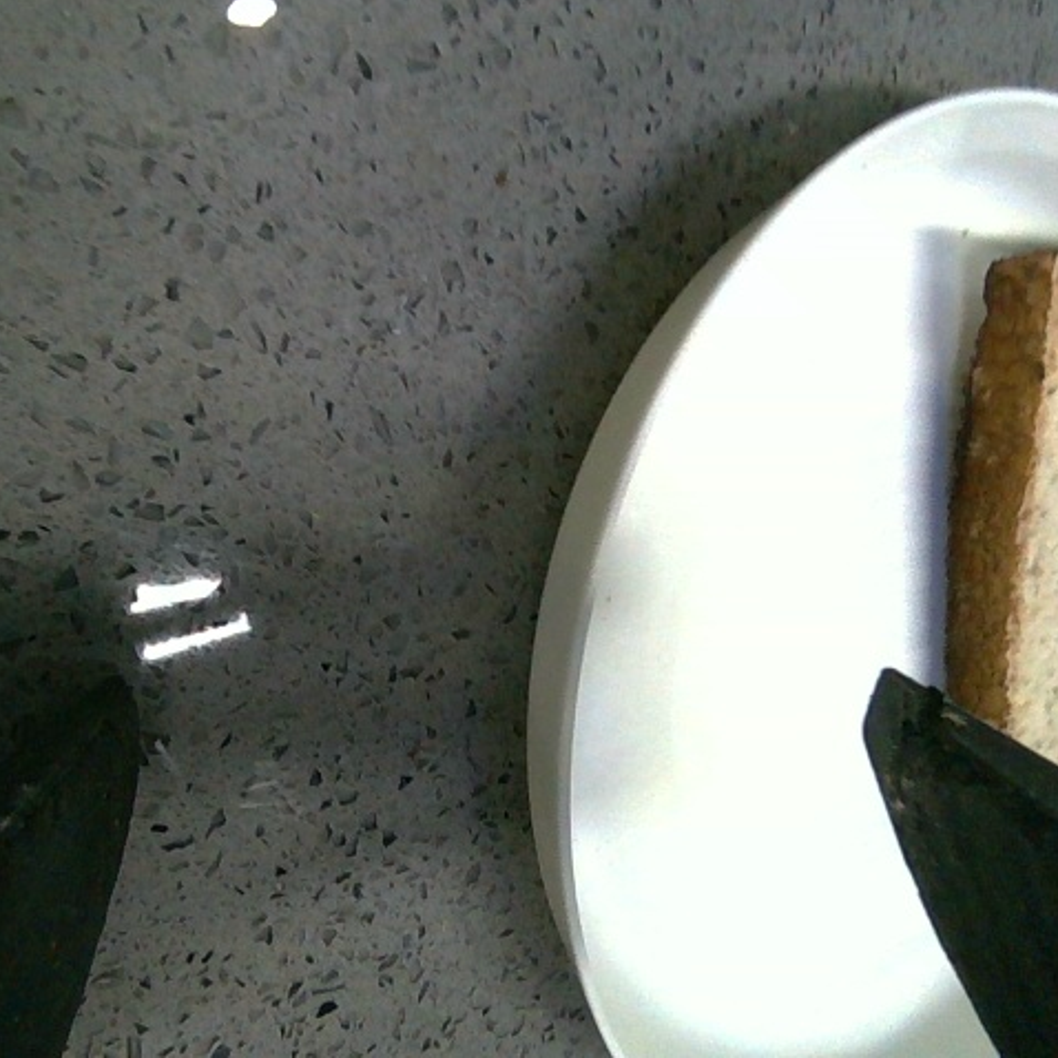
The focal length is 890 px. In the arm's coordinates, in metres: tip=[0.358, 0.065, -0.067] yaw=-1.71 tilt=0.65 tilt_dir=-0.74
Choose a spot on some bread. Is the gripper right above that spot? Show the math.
Bread: pixel (1034, 483)
Where the gripper would land: (429, 676)
Offset right in the image ≈ 0.109 m
Offset up in the image ≈ 0.030 m
Image right, in the arm's axes = (cos(yaw), sin(yaw)) = (cos(-1.71), sin(-1.71)) = (-0.139, -0.990)
Image up, in the arm's axes = (-sin(yaw), cos(yaw)) = (0.990, -0.139)
Move = offset right × image right + offset up × image up = 0.109 × (-0.139, -0.990) + 0.030 × (0.990, -0.139) = (0.015, -0.112) m
Goal = tip + move = (0.358, 0.065) + (0.015, -0.112) = (0.373, -0.047) m
Length of the move = √(0.015² + (-0.112)²) = 0.113 m
Lined up (within 0.02 m)? 0.113 ≥ 0.02, so no
